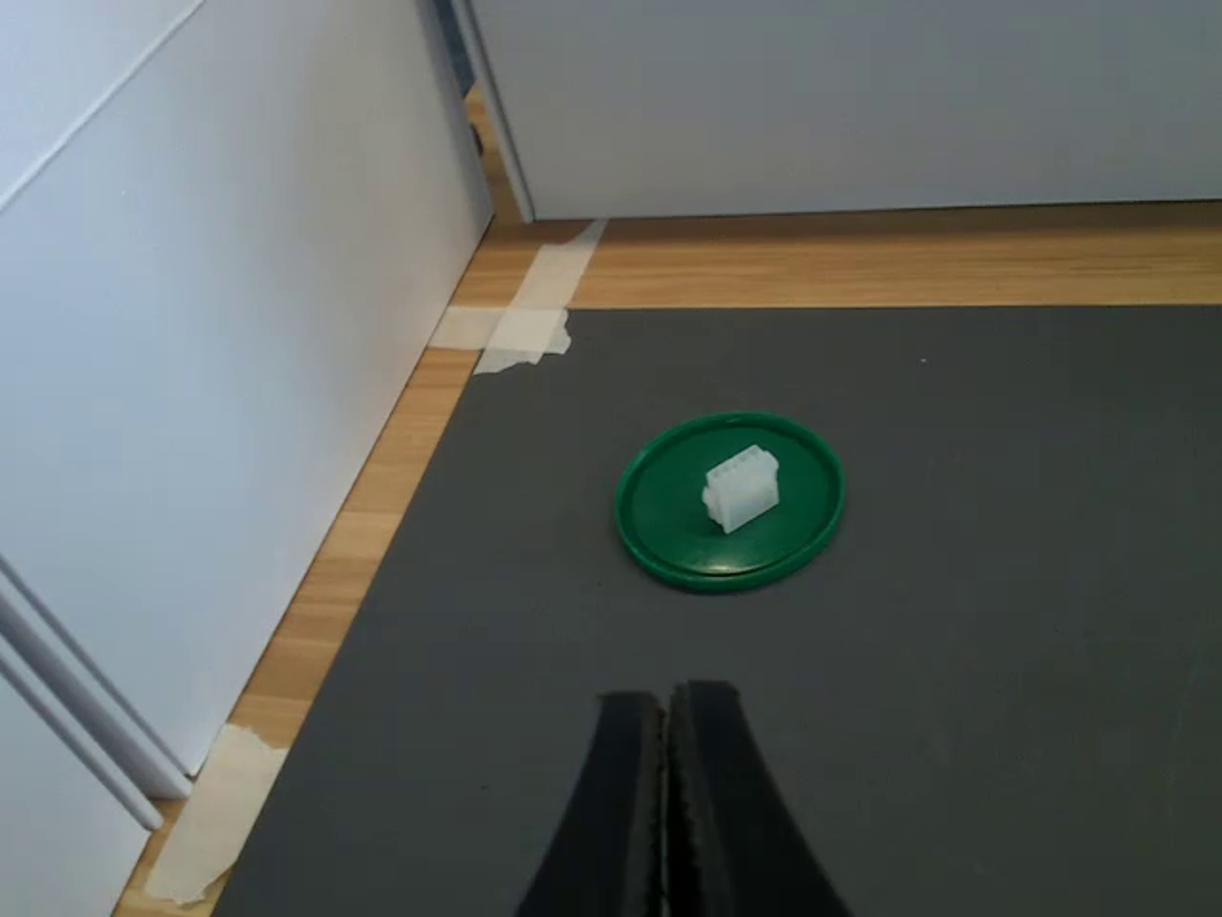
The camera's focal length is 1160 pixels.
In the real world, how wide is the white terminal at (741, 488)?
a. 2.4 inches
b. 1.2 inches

b

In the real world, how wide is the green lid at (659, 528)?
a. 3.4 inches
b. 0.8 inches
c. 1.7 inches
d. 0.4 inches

a

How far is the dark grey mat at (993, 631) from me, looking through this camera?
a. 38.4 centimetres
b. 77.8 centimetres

a

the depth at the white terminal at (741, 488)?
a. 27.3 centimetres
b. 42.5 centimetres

b

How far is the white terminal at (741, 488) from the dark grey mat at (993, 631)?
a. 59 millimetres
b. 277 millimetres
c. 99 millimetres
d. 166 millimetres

c

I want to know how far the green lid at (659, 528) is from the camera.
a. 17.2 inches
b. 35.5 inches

a

